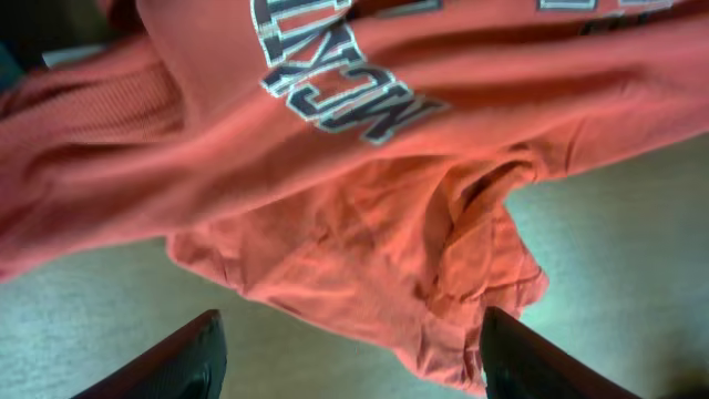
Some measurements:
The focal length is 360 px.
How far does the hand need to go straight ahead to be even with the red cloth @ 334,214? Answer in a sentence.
Counting only the direction the gripper points, the red cloth @ 334,214 is ahead of the jaw tips by 10.0 centimeters.
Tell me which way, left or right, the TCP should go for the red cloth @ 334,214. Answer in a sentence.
Aligning the TCP with the red cloth @ 334,214 requires a shift to the left.
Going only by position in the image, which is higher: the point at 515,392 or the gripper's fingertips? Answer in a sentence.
In the image, the gripper's fingertips appear higher than the point at 515,392.
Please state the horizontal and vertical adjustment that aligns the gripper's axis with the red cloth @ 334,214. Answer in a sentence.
To line the gripper up with the red cloth @ 334,214 in its own frame, it should move 1.1 centimeters to the left and 2.0 centimeters down.
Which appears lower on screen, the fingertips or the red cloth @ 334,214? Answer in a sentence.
In the shot, the fingertips appear lower than the red cloth @ 334,214.
